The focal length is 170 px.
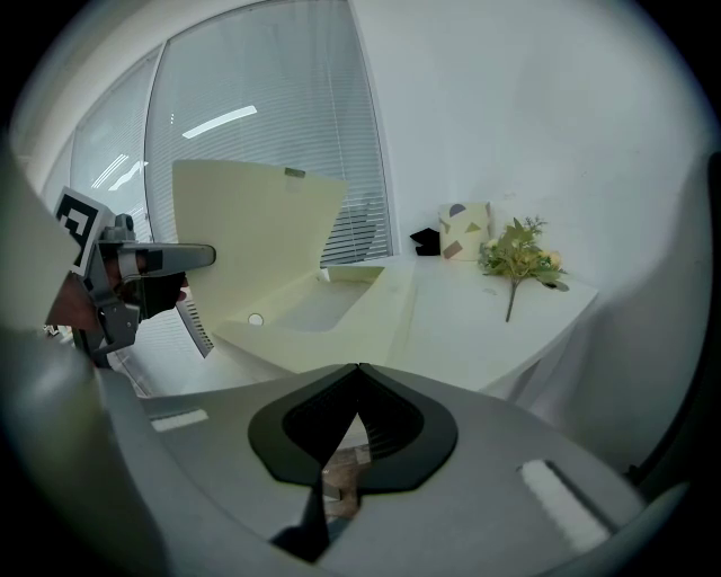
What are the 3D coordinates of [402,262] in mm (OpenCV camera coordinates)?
(145, -76, 585)

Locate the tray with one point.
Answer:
(327, 311)

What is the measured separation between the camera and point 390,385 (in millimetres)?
76

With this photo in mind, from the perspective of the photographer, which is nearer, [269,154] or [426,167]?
[269,154]

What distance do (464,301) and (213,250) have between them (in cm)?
38.8

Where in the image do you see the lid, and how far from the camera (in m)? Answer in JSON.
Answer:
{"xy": [249, 219], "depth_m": 0.191}

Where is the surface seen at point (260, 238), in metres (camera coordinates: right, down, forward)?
(-0.146, -0.066, 0.221)

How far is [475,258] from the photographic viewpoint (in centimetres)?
47.7

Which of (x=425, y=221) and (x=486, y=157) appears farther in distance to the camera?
(x=425, y=221)

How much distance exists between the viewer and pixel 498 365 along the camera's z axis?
0.146 metres

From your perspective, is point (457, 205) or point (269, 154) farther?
point (269, 154)

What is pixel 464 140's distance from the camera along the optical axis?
1.503 ft

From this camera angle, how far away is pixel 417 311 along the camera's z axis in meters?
0.284

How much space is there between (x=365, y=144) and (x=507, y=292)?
68.4cm

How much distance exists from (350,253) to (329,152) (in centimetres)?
40.8

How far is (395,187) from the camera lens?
1.960 ft

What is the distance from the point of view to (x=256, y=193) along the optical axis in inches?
7.21

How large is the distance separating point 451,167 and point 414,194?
0.214m

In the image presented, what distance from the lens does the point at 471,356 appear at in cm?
16.9
